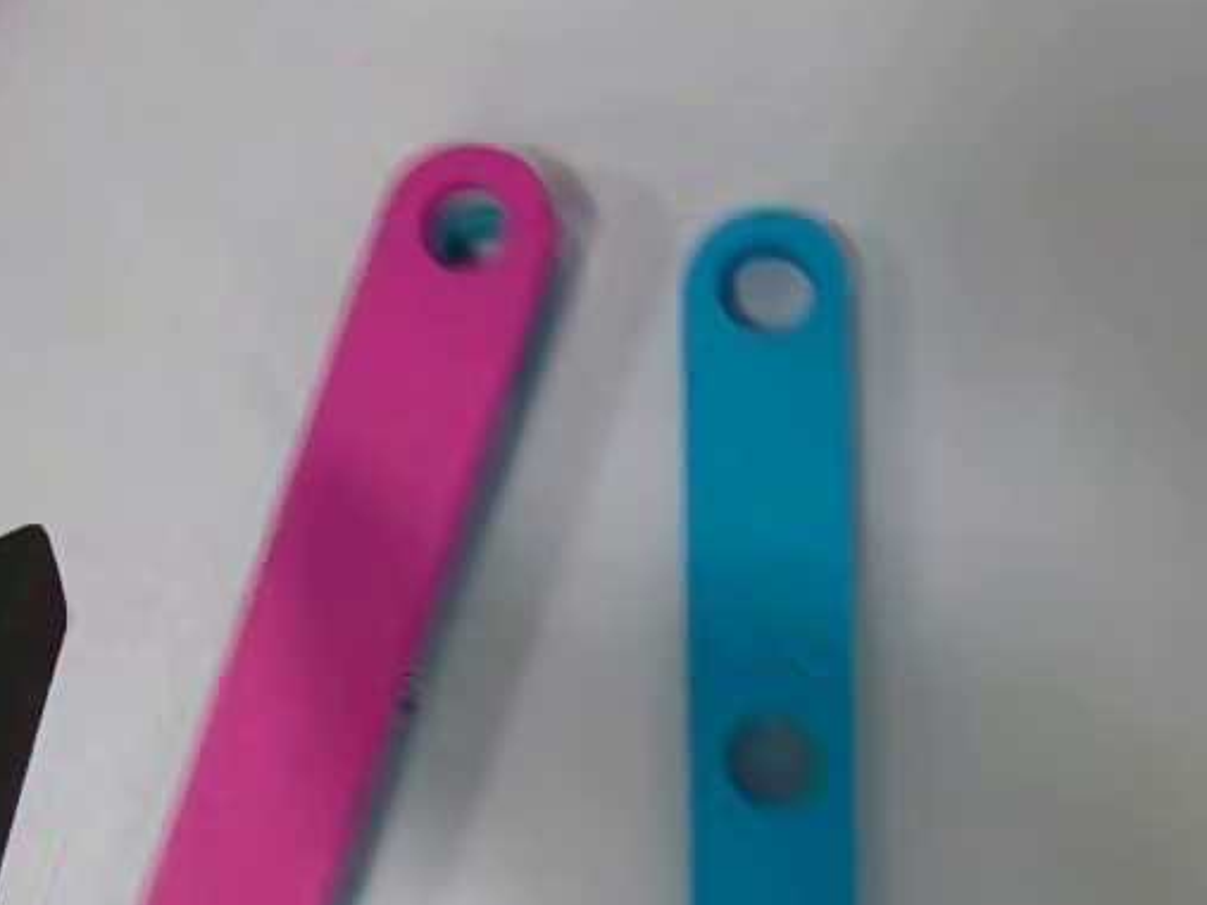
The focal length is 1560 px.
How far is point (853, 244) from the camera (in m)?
0.169
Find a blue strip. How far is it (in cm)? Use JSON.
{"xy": [772, 515], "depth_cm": 16.2}
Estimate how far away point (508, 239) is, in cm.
16.4
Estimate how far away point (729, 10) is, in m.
0.172
